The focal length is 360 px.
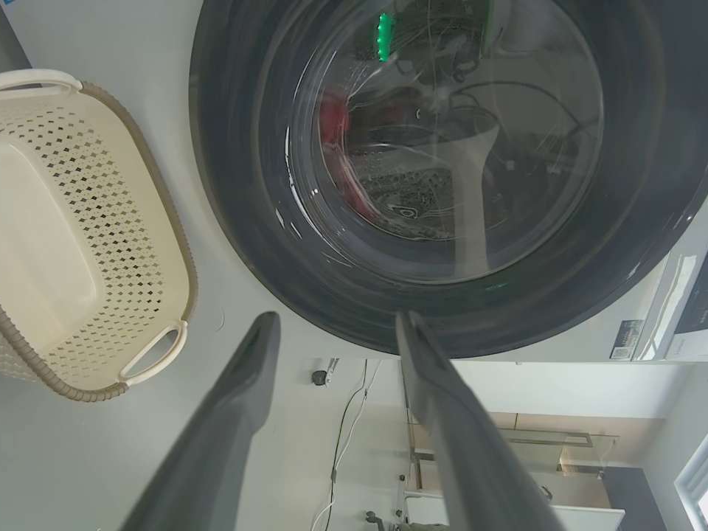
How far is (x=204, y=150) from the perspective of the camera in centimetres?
33.0

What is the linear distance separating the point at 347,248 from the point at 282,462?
2.837ft

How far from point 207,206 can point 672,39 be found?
42.0 centimetres

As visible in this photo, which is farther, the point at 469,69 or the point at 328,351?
the point at 328,351

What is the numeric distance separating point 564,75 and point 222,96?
11.76 inches

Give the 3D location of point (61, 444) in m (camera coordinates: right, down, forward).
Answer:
(-0.362, 0.221, 0.403)

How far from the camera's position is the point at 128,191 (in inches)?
15.12

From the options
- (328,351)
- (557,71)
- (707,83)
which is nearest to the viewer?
(707,83)

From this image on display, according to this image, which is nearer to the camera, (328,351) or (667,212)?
(667,212)

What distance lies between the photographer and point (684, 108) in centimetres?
27.9

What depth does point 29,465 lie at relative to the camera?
360mm

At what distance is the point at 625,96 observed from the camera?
11.92 inches

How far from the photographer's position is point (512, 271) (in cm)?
40.0

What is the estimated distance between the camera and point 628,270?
1.114 ft

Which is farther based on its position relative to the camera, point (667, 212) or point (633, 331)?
point (633, 331)

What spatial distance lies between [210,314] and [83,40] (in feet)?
1.046

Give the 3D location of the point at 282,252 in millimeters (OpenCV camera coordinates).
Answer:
(-79, -13, 392)

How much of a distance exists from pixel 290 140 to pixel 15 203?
1.009ft

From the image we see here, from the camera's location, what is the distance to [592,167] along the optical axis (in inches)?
13.51

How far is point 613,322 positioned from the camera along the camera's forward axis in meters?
0.419

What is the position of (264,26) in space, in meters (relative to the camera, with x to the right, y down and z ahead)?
(-0.073, -0.193, 0.294)

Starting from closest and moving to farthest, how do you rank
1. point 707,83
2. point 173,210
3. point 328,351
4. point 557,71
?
point 707,83, point 557,71, point 173,210, point 328,351

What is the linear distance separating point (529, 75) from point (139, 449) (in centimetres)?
69.5
